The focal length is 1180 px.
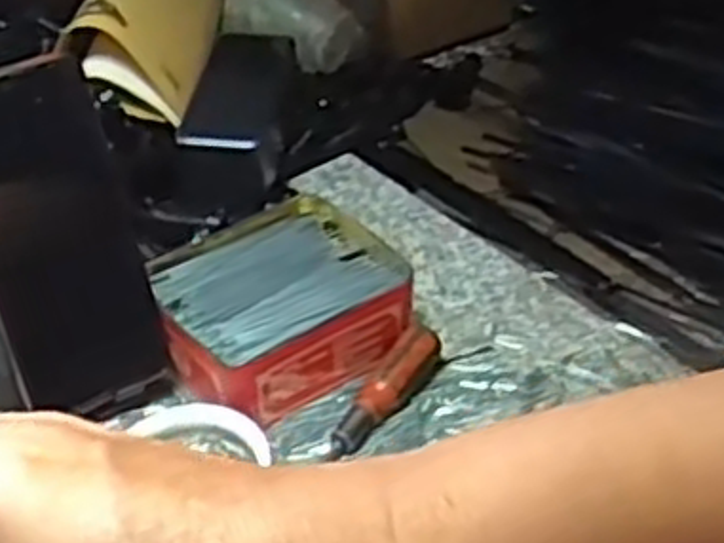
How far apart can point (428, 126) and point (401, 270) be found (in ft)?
0.89

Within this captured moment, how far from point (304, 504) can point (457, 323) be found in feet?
1.45

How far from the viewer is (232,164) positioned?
0.71 meters

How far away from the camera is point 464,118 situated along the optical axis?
87.9cm

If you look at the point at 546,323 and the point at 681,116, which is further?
the point at 681,116

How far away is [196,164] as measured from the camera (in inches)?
27.90

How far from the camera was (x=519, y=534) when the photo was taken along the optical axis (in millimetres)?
227

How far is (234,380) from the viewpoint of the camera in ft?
1.89

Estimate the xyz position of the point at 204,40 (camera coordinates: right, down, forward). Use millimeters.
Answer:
(-106, -154, 787)

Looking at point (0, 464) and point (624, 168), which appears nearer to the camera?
point (0, 464)

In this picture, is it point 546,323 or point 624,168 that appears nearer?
point 546,323

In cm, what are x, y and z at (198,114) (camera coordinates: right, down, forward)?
(-10.4, -9.9, 74.2)

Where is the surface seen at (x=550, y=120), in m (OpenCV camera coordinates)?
(0.128, -0.103, 0.825)

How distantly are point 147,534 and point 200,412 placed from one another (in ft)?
1.22

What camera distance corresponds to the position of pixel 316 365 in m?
0.61

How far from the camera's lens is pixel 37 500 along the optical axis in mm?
216

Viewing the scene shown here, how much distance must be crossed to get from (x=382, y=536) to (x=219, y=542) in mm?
31

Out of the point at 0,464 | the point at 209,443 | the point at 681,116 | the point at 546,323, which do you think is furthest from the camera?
the point at 681,116

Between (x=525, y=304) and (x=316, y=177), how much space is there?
0.607 ft

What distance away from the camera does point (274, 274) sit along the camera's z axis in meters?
0.65

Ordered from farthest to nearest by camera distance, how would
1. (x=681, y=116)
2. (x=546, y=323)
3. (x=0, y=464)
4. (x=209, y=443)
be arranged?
(x=681, y=116) > (x=546, y=323) > (x=209, y=443) > (x=0, y=464)

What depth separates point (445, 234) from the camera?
0.73 metres

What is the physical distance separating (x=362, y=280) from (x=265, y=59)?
0.20 meters
